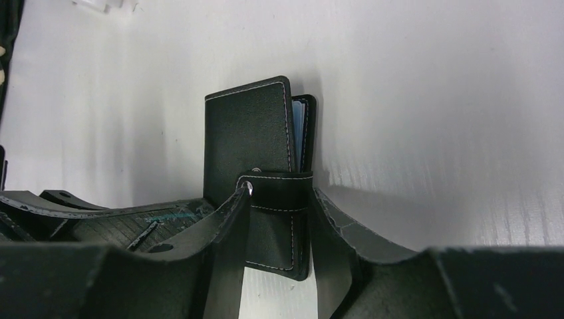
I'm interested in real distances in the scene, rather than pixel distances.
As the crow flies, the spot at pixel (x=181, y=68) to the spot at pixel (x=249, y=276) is 16.6 cm.
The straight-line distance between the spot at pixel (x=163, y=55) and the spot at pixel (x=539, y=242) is 26.8 cm.
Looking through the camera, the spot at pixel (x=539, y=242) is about 10.7 cm away.
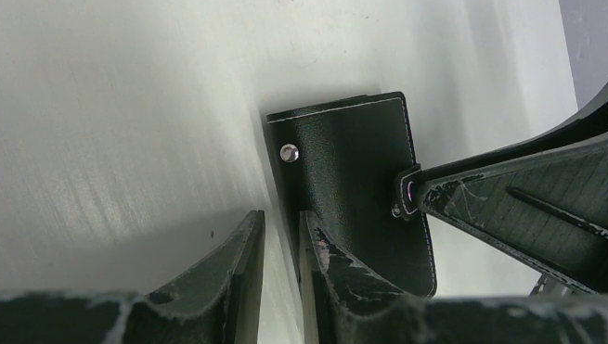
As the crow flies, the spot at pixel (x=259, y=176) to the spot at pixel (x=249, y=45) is 5.1 cm.
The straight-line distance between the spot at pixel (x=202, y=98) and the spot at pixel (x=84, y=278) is 6.8 cm.
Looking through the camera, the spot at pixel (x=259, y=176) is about 15.4 cm away.
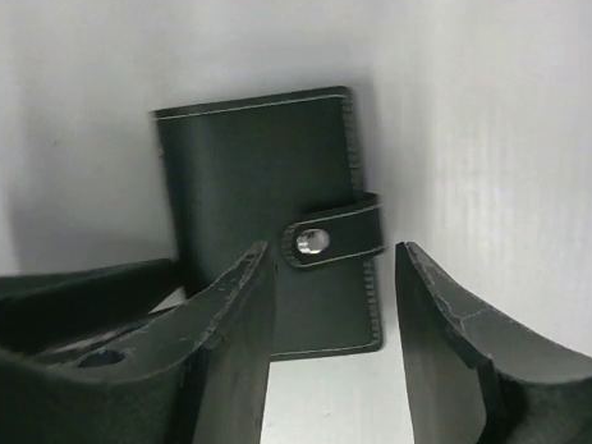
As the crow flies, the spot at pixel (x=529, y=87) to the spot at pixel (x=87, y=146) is 17.7 cm.
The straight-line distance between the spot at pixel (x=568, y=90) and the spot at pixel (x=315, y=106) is 9.5 cm.
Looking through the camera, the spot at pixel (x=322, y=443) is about 25.0 cm away.
